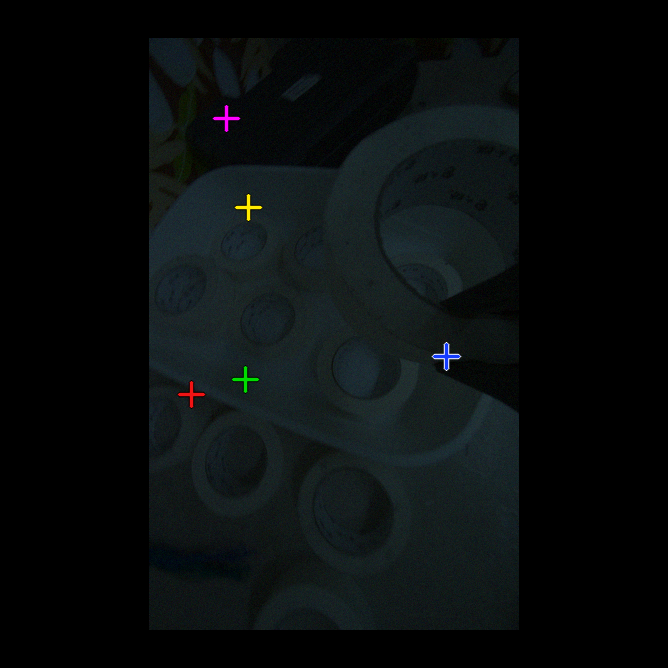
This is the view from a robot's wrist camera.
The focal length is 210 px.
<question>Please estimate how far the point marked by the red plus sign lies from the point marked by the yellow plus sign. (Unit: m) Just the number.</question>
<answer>0.344</answer>
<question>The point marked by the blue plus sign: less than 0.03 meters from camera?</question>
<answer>no</answer>
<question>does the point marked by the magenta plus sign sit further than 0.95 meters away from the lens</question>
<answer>no</answer>
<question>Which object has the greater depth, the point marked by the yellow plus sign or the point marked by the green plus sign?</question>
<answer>point marked by the yellow plus sign</answer>
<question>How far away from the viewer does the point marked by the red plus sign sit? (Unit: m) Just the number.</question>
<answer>0.307</answer>
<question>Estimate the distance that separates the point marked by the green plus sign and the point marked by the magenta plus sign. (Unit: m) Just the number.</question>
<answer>0.504</answer>
